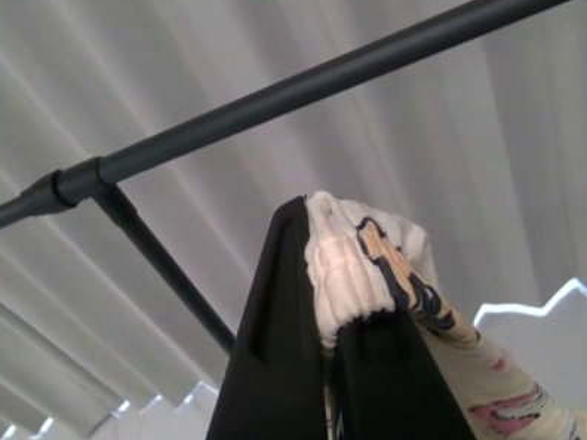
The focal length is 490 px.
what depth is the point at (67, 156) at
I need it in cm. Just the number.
102.6
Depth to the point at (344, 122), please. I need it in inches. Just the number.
39.5
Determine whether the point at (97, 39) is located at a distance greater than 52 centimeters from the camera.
Yes
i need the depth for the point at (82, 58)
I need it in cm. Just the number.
88.1
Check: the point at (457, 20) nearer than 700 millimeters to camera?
Yes
